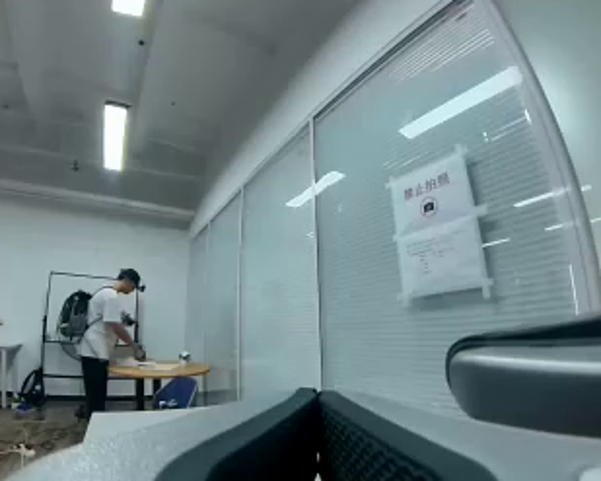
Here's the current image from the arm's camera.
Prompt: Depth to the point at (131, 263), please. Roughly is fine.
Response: 4.1 meters

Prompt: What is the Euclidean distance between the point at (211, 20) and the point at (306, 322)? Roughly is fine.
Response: 2.7 meters

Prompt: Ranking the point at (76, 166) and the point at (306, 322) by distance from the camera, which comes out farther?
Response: the point at (76, 166)

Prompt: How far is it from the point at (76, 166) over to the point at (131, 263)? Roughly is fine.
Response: 1.6 meters

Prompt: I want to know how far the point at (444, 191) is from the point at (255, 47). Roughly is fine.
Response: 2.6 meters

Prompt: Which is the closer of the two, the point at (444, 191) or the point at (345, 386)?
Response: the point at (444, 191)

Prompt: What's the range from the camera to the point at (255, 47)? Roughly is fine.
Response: 2.6 meters

